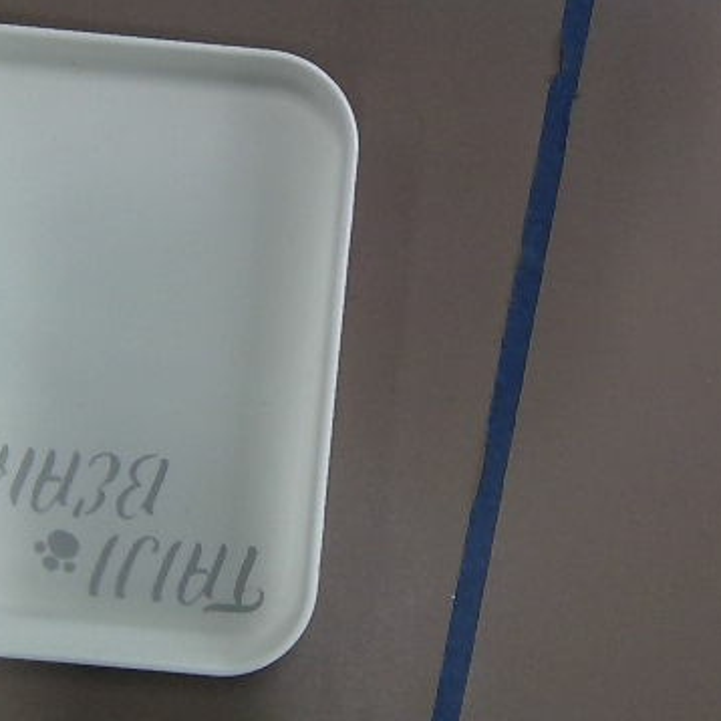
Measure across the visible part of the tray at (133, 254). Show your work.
True span ≈ 22.7 cm
Edges: (3, 656), (58, 32)
Span in the image = √((58 - 3)² + (656 - 32)²) = 626 px
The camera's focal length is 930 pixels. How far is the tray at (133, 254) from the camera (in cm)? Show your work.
Depth = focal length · true span / span in the image = 930 · 22.7 / 626 = 33.7 cm
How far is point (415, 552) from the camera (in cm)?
34.6
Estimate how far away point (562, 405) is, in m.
0.346
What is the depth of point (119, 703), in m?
0.344
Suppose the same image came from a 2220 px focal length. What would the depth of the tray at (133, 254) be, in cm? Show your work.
Depth = focal length · true span / span in the image = 2220 · 22.7 / 626 = 80.5 cm
